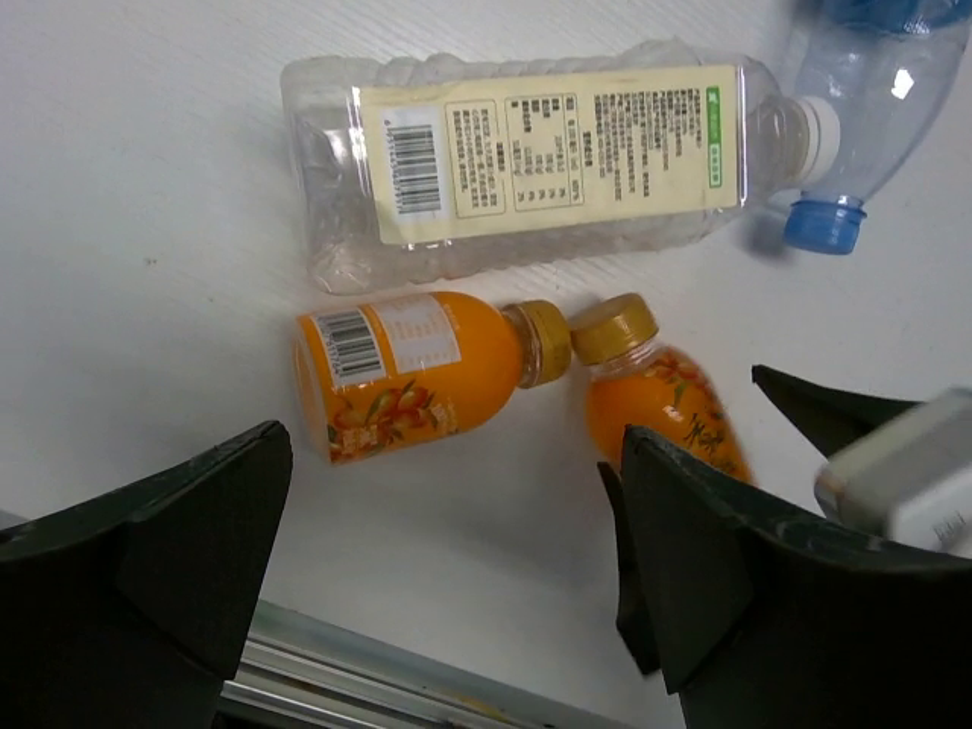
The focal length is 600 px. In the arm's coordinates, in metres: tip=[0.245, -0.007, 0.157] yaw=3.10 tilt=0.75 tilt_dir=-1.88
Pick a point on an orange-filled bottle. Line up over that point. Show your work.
Orange-filled bottle: at (416, 368)
Going straight down, the gripper lands at: (411, 380)
Offset right in the picture ≈ 0.002 m
Offset up in the picture ≈ 0.004 m
Picture right, in the arm's axes = (cos(yaw), sin(yaw)) = (cos(3.10), sin(3.10)) = (-0.999, 0.042)
Picture up, in the arm's axes = (-sin(yaw), cos(yaw)) = (-0.042, -0.999)
Move = offset right * picture right + offset up * picture up = 0.002 * (-0.999, 0.042) + 0.004 * (-0.042, -0.999) = (-0.002, -0.004) m
Target = tip + move = (0.245, -0.007) + (-0.002, -0.004) = (0.243, -0.011) m
Length of the move = sqrt((-0.002)^2 + (-0.004)^2) = 0.004 m
Already lined up (within 0.02 m)? 0.004 < 0.02, so yes
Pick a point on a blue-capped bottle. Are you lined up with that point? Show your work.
Blue-capped bottle: at (883, 59)
Going straight down, the gripper lands at: (411, 380)
Offset right in the picture ≈ 0.216 m
Offset up in the picture ≈ 0.134 m
Picture right, in the arm's axes = (cos(yaw), sin(yaw)) = (cos(3.10), sin(3.10)) = (-0.999, 0.042)
Picture up, in the arm's axes = (-sin(yaw), cos(yaw)) = (-0.042, -0.999)
Move = offset right * picture right + offset up * picture up = 0.216 * (-0.999, 0.042) + 0.134 * (-0.042, -0.999) = (-0.221, -0.125) m
Target = tip + move = (0.245, -0.007) + (-0.221, -0.125) = (0.024, -0.132) m
Length of the move = sqrt((-0.221)^2 + (-0.125)^2) = 0.254 m
Lined up (within 0.02 m)? 0.254 >= 0.02, so no
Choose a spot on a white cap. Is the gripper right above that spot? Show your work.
White cap: at (822, 117)
Going straight down, the gripper lands at: (411, 380)
Offset right in the picture ≈ 0.178 m
Offset up in the picture ≈ 0.105 m
Picture right, in the arm's axes = (cos(yaw), sin(yaw)) = (cos(3.10), sin(3.10)) = (-0.999, 0.042)
Picture up, in the arm's axes = (-sin(yaw), cos(yaw)) = (-0.042, -0.999)
Move = offset right * picture right + offset up * picture up = 0.178 * (-0.999, 0.042) + 0.105 * (-0.042, -0.999) = (-0.182, -0.097) m
Target = tip + move = (0.245, -0.007) + (-0.182, -0.097) = (0.063, -0.104) m
Length of the move = sqrt((-0.182)^2 + (-0.097)^2) = 0.206 m
Lined up (within 0.02 m)? 0.206 >= 0.02, so no
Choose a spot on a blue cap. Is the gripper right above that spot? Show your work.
Blue cap: at (822, 227)
Going straight down, the gripper lands at: (411, 380)
Offset right in the picture ≈ 0.199 m
Offset up in the picture ≈ 0.061 m
Picture right, in the arm's axes = (cos(yaw), sin(yaw)) = (cos(3.10), sin(3.10)) = (-0.999, 0.042)
Picture up, in the arm's axes = (-sin(yaw), cos(yaw)) = (-0.042, -0.999)
Move = offset right * picture right + offset up * picture up = 0.199 * (-0.999, 0.042) + 0.061 * (-0.042, -0.999) = (-0.201, -0.053) m
Target = tip + move = (0.245, -0.007) + (-0.201, -0.053) = (0.044, -0.060) m
Length of the move = sqrt((-0.201)^2 + (-0.053)^2) = 0.208 m
Lined up (within 0.02 m)? 0.208 >= 0.02, so no
